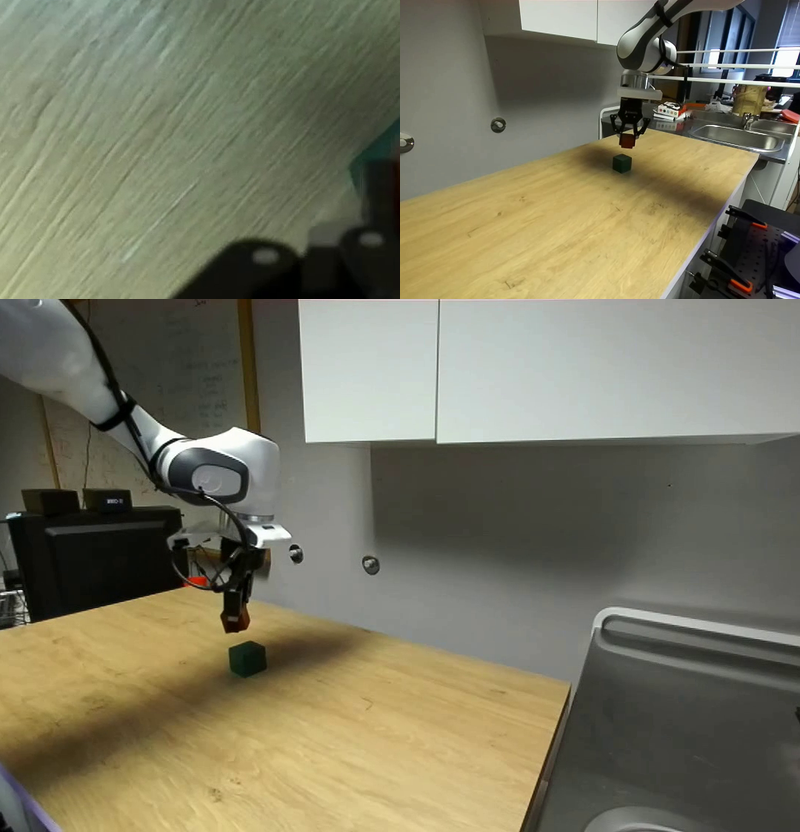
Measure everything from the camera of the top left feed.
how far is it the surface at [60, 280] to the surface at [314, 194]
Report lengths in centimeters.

10.1 centimeters.

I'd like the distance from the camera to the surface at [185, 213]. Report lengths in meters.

0.274 meters.

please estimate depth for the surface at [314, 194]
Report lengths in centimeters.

26.8 centimeters.

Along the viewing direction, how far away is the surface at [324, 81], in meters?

0.260 meters.

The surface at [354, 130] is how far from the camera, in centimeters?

26.2 centimeters.

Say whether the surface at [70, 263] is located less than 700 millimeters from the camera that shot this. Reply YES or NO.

YES.

